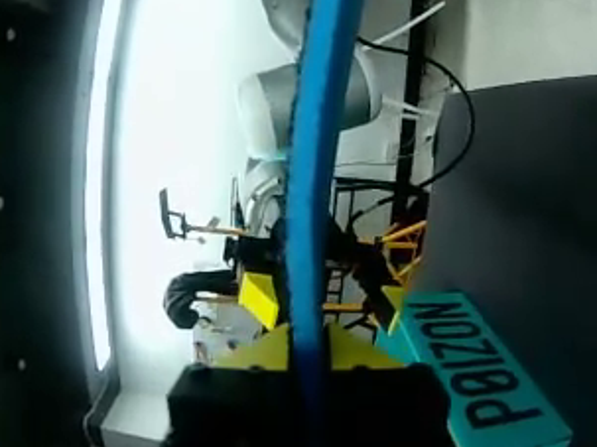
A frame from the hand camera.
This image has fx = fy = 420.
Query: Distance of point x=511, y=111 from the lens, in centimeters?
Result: 60.7 cm
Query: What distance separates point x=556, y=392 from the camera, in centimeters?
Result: 43.3 cm
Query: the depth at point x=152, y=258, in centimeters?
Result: 330.3 cm
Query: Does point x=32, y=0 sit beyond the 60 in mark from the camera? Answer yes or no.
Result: Yes
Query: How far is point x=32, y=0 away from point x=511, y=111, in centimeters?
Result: 307.2 cm
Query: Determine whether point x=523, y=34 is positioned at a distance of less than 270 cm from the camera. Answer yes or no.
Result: Yes
